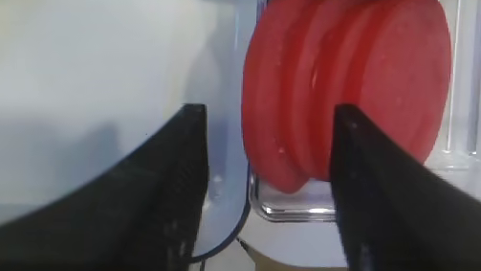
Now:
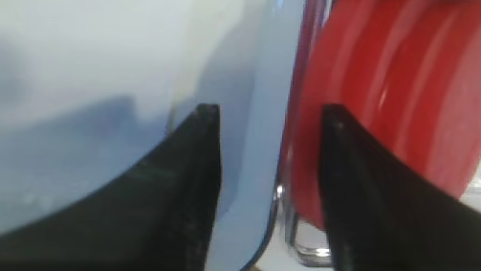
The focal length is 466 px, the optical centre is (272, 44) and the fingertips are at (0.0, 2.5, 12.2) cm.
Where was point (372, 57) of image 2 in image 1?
[298, 46]
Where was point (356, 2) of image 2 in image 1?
[279, 4]
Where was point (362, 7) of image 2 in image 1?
[286, 7]
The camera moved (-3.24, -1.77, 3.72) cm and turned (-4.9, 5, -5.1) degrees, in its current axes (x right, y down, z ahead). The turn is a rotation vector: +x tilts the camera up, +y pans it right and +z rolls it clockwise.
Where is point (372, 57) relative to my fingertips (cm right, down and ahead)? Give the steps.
In image 1: (298, 46)
Lens distortion: small
Corrected for the turn = (298, 46) rotated by (4.9, -5, 5.1) degrees = (259, 7)
Parallax in x = 259 - 372 = -113 px
Pixels from centre = 259 - 272 = -13 px
Depth = (focal length * move right - pixels from centre * move ahead) / parallax = (466 * (-3.24) - (-13) * 3.72) / (-113) = (-1509.84 - (-48.36)) / (-113) = -1461.48 / (-113) = 12.9 cm
Right of the camera = (x - centre x) * depth / focal length = (372 - 272) * 12.9 / 466 = 2.8 cm
Down from the camera = (y - centre y) * depth / focal length = (57 - 44) * 12.9 / 466 = 0.4 cm
From the fingertips = (right, down, depth) - fingertips = (2.8, 0.4, 12.9) - (0.0, 2.5, 12.2) = (2.8, -2.1, 0.7) cm
Between the fingers? maybe
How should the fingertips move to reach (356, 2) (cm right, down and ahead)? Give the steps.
In image 1: (279, 4)
Lens distortion: small
Corrected for the turn = (279, 4) rotated by (4.9, -5, 5.1) degrees = (244, -38)
Parallax in x = 244 - 356 = -112 px
Pixels from centre = 244 - 272 = -28 px
Depth = (focal length * move right - pixels from centre * move ahead) / parallax = (466 * (-3.24) - (-28) * 3.72) / (-112) = (-1509.84 - (-104.16)) / (-112) = -1405.68 / (-112) = 12.6 cm
Right of the camera = (x - centre x) * depth / focal length = (356 - 272) * 12.6 / 466 = 2.3 cm
Down from the camera = (y - centre y) * depth / focal length = (2 - 44) * 12.6 / 466 = -1.1 cm
From the fingertips = (right, down, depth) - fingertips = (2.3, -1.1, 12.6) - (0.0, 2.5, 12.2) = (2.3, -3.6, 0.4) cm
Between the fingers? no
